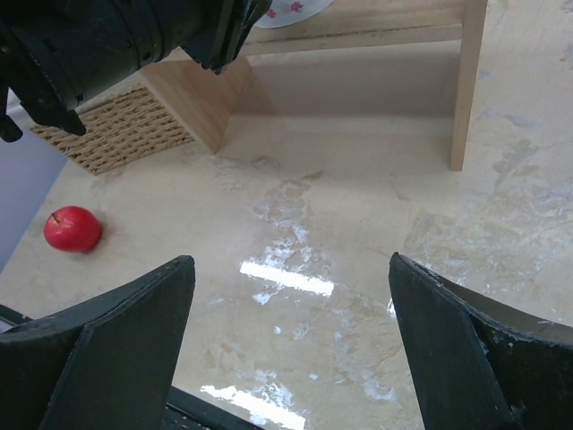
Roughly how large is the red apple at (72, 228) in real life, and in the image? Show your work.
Physical size ≈ 7.5 cm
Endpoints: (72, 206), (72, 252)
Apparent size = 252 - 206 = 46 px
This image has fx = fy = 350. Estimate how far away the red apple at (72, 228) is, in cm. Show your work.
Distance = focal length · physical size / apparent size = 350 · 7.5 / 46 = 57.1 cm
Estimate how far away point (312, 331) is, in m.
0.426
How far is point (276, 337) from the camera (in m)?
0.438
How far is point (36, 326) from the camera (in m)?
0.076
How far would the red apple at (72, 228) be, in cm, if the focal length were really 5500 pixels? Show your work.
Distance = focal length · physical size / apparent size = 5500 · 7.5 / 46 = 896.7 cm
